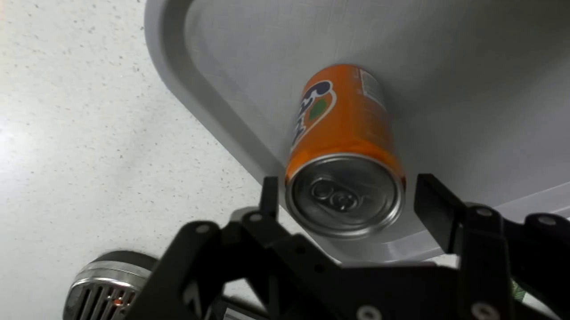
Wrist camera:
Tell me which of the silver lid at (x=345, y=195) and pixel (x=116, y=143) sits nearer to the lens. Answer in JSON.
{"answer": "silver lid at (x=345, y=195)"}
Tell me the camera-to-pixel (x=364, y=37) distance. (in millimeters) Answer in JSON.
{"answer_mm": 206}
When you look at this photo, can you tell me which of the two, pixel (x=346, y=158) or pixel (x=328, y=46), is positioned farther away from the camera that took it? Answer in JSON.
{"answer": "pixel (x=328, y=46)"}
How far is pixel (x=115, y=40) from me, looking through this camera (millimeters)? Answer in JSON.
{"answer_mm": 228}
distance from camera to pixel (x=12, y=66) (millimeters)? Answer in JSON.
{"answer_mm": 250}
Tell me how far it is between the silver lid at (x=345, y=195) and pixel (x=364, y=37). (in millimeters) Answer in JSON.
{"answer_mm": 112}
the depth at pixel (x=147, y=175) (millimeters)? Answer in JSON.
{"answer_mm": 302}
